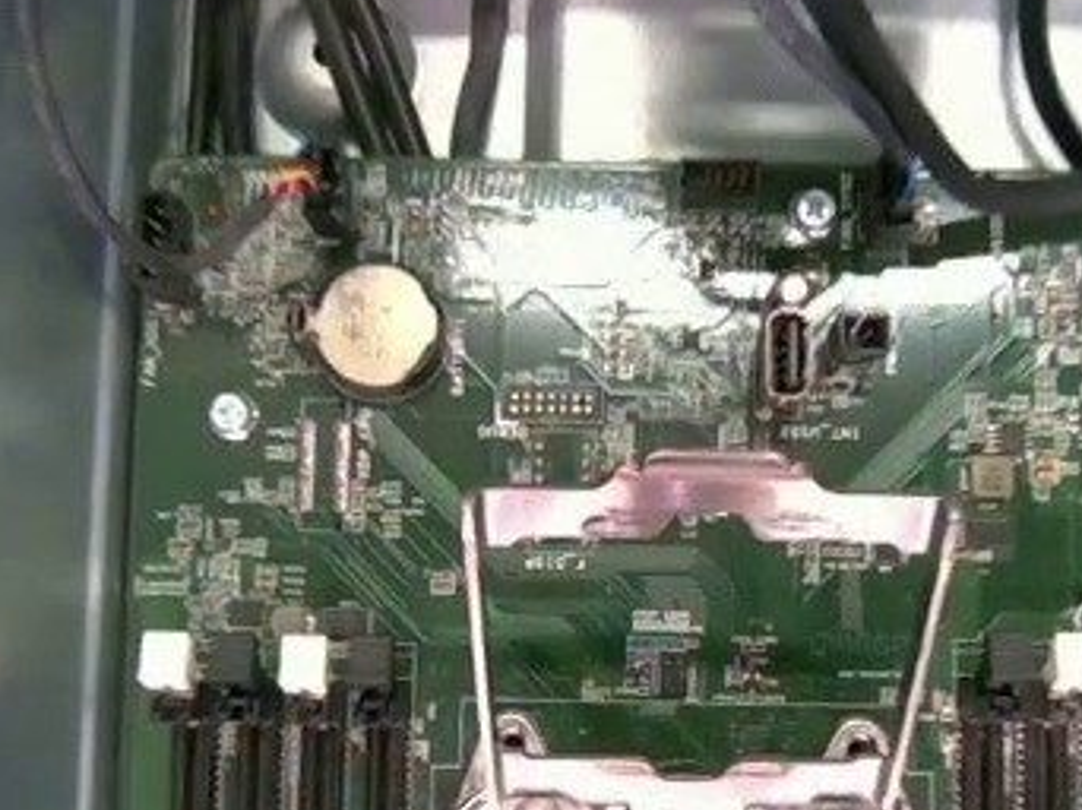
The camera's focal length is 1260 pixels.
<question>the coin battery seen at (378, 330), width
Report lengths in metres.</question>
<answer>It measures about 0.021 metres.</answer>
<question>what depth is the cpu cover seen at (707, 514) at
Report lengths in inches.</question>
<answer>Around 7.7 inches.</answer>
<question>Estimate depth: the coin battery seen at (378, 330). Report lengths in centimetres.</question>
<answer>Maybe 20.0 centimetres.</answer>
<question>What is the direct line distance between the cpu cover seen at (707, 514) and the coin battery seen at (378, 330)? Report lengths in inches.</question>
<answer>Looks like 2.4 inches.</answer>
